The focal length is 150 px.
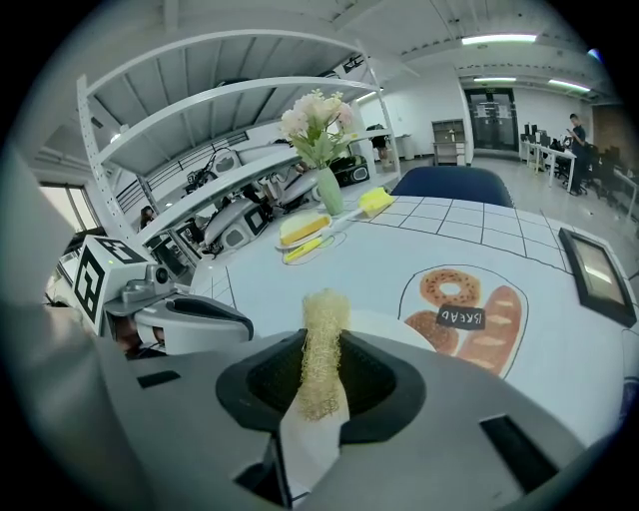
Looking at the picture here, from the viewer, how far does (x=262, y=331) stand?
0.578 ft

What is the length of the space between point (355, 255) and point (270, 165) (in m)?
0.680

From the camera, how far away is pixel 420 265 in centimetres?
17.2

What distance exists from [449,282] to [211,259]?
44.25 inches

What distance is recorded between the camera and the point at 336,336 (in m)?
0.095

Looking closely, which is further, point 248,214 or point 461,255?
point 248,214

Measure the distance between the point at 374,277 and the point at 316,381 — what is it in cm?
13.5

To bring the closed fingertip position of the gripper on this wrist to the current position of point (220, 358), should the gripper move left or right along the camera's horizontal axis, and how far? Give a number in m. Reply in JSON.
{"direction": "left", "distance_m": 0.037}

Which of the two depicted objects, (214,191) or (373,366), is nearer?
(373,366)

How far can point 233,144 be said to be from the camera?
11.802ft

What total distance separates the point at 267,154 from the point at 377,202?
865mm

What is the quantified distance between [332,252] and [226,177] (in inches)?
24.76

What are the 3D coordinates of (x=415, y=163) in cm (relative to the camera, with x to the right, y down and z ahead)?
(251.2, -255.9, 331.9)

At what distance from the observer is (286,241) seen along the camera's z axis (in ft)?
1.003

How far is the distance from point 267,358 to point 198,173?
1095 millimetres

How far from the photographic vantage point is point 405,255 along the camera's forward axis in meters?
0.196

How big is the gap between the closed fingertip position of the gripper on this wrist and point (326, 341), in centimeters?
1.6

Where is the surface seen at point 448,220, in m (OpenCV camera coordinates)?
(0.224, -0.067, 0.220)

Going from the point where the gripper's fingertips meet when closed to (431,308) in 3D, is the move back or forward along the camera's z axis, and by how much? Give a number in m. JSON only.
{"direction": "forward", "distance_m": 0.019}

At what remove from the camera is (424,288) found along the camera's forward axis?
0.479 ft

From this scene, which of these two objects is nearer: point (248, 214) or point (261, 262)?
point (261, 262)

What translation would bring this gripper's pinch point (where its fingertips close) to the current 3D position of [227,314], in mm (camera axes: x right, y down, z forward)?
(-87, 3, 22)

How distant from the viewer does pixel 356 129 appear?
1.398m

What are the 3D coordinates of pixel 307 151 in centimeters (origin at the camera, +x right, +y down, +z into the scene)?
(-3.7, -24.3, 30.2)

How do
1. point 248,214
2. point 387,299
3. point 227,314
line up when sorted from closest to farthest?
point 227,314 → point 387,299 → point 248,214

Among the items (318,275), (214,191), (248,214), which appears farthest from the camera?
(248,214)

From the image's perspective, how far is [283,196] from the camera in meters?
1.059
